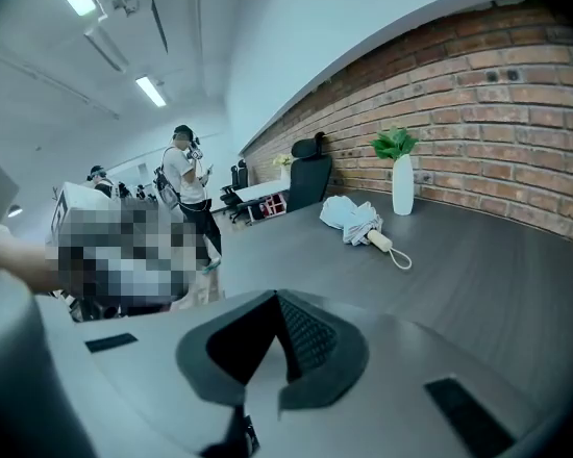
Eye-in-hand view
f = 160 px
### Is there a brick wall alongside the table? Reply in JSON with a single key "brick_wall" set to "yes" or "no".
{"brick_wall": "yes"}

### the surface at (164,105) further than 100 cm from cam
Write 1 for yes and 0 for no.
1

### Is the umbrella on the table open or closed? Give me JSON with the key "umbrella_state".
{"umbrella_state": "closed"}

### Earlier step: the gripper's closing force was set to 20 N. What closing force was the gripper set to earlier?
20 N

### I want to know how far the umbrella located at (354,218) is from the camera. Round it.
approximately 42 cm

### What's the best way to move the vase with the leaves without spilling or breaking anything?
Grip its body gently, keep it upright

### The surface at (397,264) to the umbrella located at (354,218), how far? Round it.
approximately 17 cm

